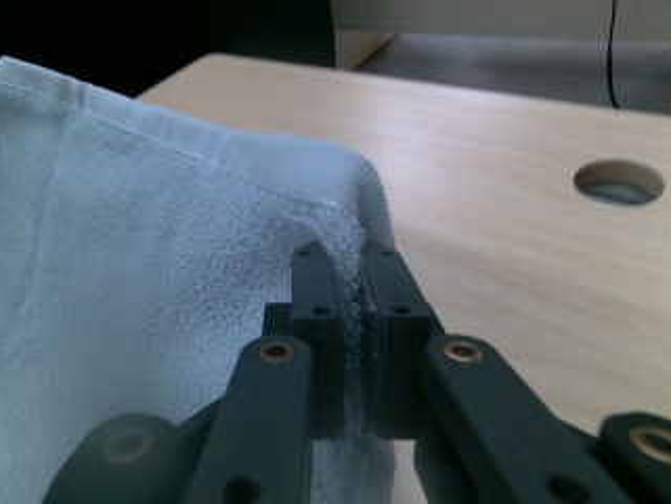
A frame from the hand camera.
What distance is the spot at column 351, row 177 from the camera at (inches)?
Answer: 5
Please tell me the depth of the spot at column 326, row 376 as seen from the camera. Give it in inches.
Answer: 3
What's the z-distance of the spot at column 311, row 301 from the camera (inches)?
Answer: 3
